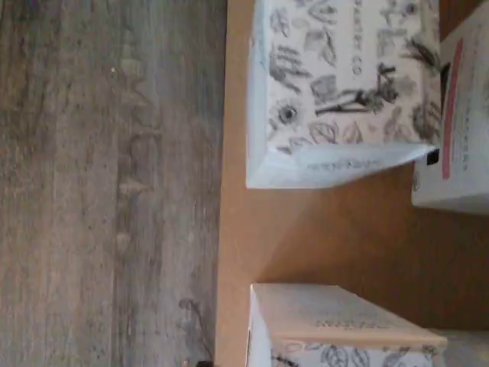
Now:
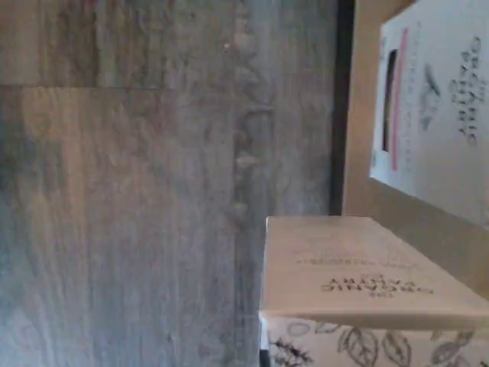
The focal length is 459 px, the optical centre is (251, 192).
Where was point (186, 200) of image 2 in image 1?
[60, 230]
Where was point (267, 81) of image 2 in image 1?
[155, 105]
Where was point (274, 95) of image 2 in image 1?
[162, 119]
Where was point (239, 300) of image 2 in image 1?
[118, 351]
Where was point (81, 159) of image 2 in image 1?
out of view
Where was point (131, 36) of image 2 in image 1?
[14, 59]
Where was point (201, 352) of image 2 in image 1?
out of view
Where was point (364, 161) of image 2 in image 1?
[239, 169]
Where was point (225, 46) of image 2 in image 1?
[112, 70]
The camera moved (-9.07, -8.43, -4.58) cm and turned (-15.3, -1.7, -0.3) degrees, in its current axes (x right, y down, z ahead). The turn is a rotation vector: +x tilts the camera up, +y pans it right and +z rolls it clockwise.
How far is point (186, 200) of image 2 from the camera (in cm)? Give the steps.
In image 1: (60, 230)
Lens distortion: small
Corrected for the turn = (60, 230) rotated by (15.3, 1.7, 0.3) degrees = (73, 106)
Shift in x = 73 − 186 = -113 px
Pixels from centre = 73 − 251 = -178 px
Depth = (focal length × move right − pixels from centre × move ahead) ÷ shift = (459 × (-9.07) − (-178) × (-4.58)) ÷ (-113) = (-4163.13 − 815.24) ÷ (-113) = -4978.37 ÷ (-113) = 44.1 cm
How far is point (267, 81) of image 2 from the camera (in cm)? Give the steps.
In image 1: (155, 105)
Lens distortion: small
Corrected for the turn = (155, 105) rotated by (15.3, 1.7, 0.3) degrees = (162, -32)
Shift in y = -32 − 81 = -113 px
Pixels from centre = -32 − 192 = -224 px
Depth = (focal length × move down − pixels from centre × move ahead) ÷ shift = (459 × (-8.43) − (-224) × (-4.58)) ÷ (-113) = (-3869.37 − 1025.92) ÷ (-113) = -4895.29 ÷ (-113) = 43.3 cm
